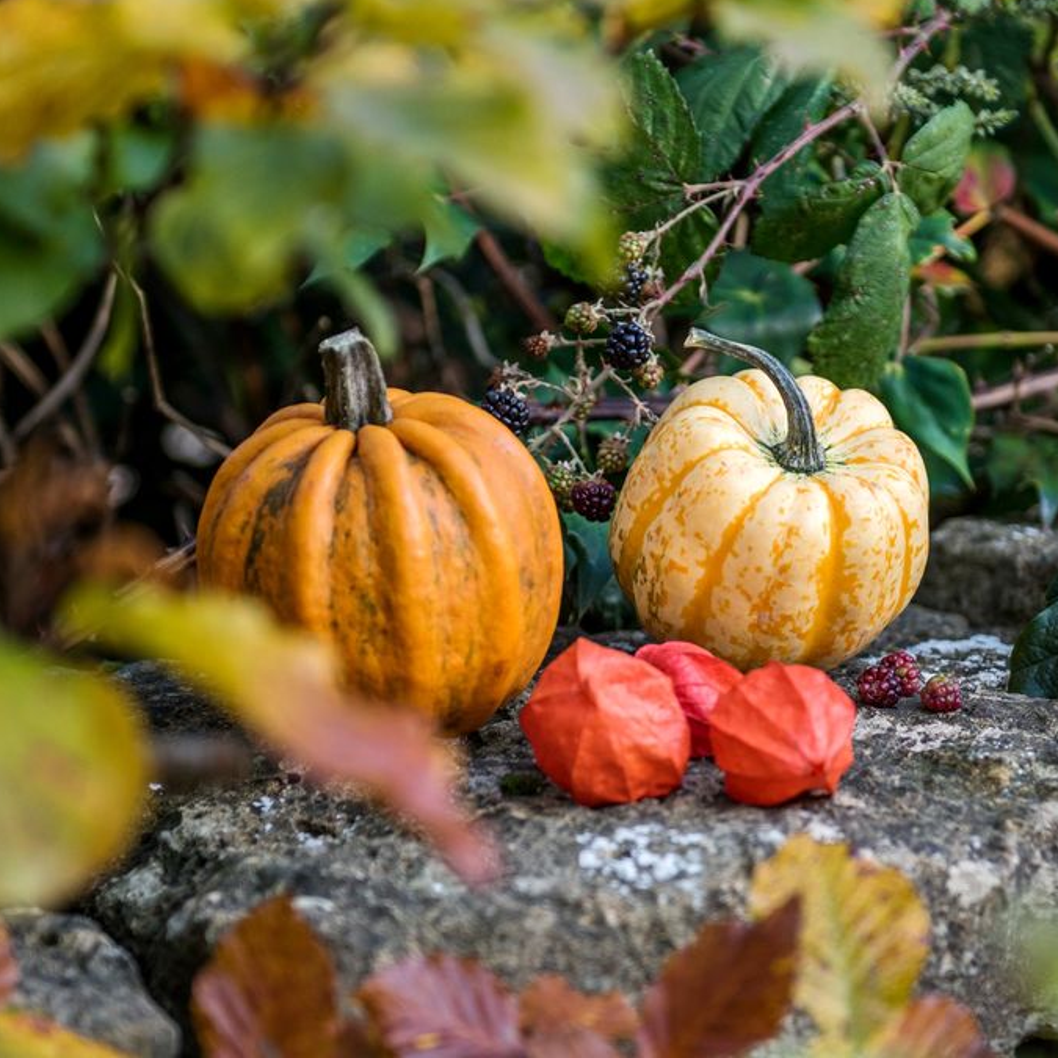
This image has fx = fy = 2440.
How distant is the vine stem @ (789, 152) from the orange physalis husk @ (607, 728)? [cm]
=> Approximately 29.5 centimetres.
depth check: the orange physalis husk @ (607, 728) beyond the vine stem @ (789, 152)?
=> No.
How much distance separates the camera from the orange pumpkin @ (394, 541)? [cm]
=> It's about 76.5 centimetres away.
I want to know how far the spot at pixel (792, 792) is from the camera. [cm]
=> Roughly 74.9 centimetres.
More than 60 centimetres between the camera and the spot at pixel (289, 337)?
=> Yes.
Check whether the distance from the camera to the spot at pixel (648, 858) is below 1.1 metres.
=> Yes.
